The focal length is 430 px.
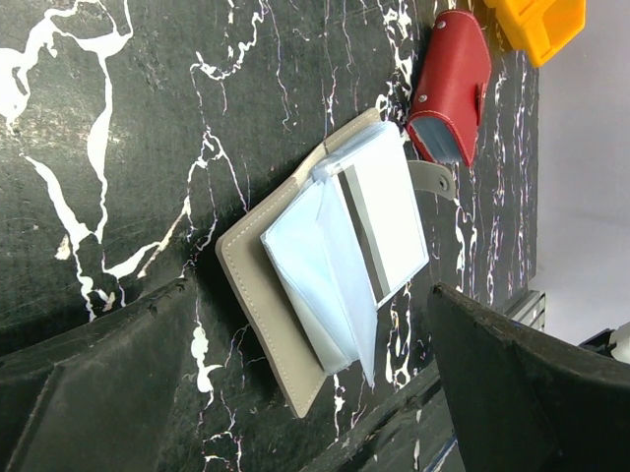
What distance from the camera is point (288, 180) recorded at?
197mm

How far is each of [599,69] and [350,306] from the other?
69.4cm

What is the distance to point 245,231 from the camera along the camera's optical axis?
0.570ft

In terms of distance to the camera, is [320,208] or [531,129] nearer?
[320,208]

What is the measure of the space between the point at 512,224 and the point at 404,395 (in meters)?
0.35

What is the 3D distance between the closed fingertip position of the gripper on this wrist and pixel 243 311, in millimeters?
56

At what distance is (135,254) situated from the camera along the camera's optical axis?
151 millimetres

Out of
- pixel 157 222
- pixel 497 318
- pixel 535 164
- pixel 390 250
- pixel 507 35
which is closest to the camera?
pixel 497 318

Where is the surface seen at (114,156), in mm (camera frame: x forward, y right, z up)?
(145, -68, 27)

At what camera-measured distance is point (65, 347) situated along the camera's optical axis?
0.09m

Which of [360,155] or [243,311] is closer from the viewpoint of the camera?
[243,311]

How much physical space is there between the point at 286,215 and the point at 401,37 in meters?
0.20

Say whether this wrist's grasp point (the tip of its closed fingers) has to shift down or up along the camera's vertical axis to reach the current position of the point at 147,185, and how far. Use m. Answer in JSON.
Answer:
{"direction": "up", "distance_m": 0.038}

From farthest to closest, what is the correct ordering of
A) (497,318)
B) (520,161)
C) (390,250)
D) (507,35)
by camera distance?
(520,161) > (507,35) > (390,250) > (497,318)

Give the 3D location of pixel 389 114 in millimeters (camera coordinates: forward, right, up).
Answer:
(295, 52, 84)

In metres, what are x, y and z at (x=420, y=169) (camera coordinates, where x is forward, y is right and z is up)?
(0.278, 0.069, 0.043)

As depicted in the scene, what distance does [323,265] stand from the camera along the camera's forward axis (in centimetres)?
18.1

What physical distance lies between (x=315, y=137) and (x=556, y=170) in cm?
62.9

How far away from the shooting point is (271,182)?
20.5 cm

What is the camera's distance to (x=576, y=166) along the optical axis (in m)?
0.69

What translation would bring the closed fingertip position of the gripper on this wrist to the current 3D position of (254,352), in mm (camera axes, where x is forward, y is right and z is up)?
(50, -26, -36)

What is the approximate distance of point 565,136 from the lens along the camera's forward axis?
0.70m

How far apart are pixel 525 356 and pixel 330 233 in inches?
4.45

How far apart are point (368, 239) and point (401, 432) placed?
0.612 ft

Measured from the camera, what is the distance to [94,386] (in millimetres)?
83

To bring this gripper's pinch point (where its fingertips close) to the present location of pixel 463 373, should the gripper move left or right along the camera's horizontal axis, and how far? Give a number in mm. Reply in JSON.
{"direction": "right", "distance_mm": 42}

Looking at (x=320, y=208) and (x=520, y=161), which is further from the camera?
(x=520, y=161)
